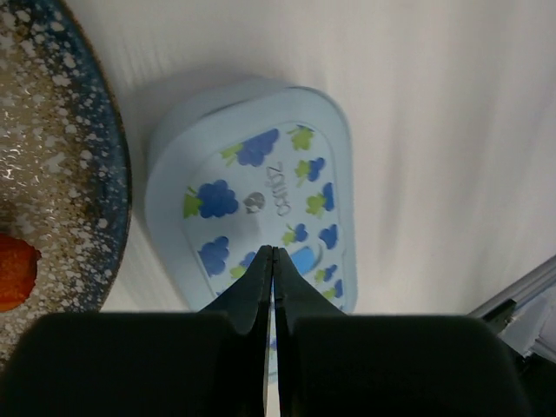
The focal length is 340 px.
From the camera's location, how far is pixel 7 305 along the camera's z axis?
0.137 meters

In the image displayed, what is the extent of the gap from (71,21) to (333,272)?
17.4 cm

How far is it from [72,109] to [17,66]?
22 millimetres

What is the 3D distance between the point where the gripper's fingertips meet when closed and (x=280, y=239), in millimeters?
24

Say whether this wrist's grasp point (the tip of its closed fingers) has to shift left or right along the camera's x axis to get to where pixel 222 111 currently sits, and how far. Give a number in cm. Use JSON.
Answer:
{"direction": "left", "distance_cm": 2.0}

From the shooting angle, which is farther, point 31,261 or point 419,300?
point 419,300

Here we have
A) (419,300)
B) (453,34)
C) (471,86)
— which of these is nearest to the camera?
(453,34)

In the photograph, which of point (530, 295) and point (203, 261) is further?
point (530, 295)

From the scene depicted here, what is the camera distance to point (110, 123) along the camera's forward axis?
139 mm

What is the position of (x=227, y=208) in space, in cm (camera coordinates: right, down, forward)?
(-2.3, -0.2, 14.9)

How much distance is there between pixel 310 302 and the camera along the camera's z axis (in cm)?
8.5

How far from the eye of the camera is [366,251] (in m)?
0.298

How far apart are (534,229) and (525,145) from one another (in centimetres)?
18.4

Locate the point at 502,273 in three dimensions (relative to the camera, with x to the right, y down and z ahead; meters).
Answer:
(0.324, 0.089, 0.487)

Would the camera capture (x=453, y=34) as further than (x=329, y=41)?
Yes

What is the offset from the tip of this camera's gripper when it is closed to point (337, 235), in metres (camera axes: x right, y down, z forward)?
(0.035, -0.005, 0.045)

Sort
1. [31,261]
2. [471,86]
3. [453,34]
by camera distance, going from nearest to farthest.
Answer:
[31,261] → [453,34] → [471,86]

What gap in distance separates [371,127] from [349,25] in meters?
0.069

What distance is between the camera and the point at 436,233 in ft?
1.130

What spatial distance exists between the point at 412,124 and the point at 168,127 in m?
0.186

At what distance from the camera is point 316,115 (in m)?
0.152

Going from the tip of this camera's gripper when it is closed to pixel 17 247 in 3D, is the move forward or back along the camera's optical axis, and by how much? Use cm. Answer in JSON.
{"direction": "back", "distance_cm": 1.9}

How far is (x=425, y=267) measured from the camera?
36.5 centimetres

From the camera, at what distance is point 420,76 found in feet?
0.780

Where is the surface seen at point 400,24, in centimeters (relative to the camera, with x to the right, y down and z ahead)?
(7.6, -11.7, 21.0)

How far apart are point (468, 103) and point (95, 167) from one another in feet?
0.919

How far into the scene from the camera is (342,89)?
8.29 inches
